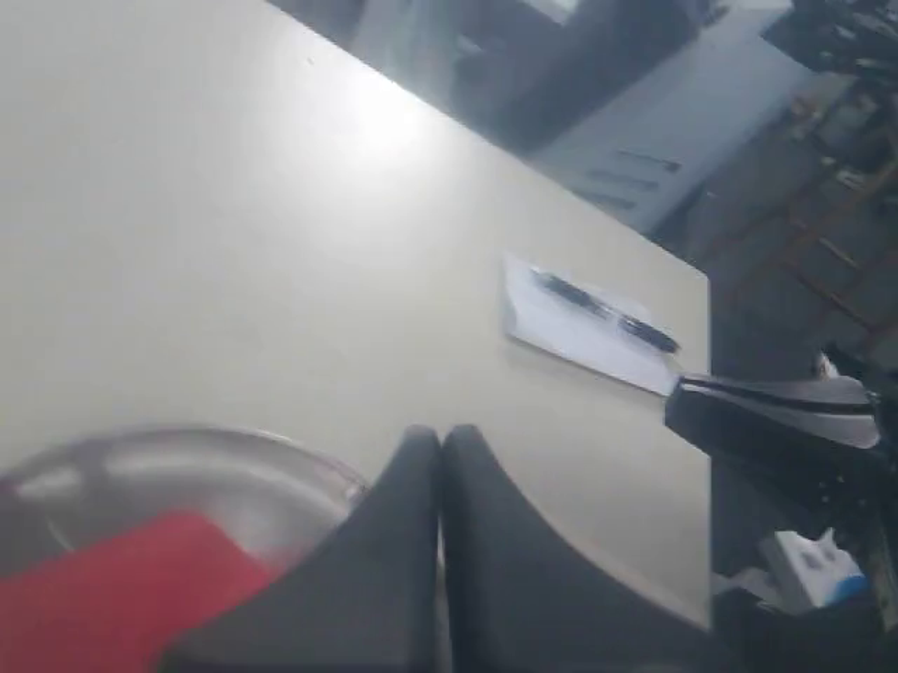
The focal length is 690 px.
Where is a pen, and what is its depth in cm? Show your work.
Position in the image: (573, 293)
Endpoints: (535, 274), (676, 349)
Span in pixels = sqrt((676 - 535)**2 + (349 - 274)**2) = 160 px
Actual span ~ 13.7 cm
Depth = focal length * actual span / span in pixels = 690 * 13.7 / 160 = 59.1 cm
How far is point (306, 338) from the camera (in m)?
0.44
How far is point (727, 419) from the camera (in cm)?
27.3
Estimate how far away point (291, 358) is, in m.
0.42
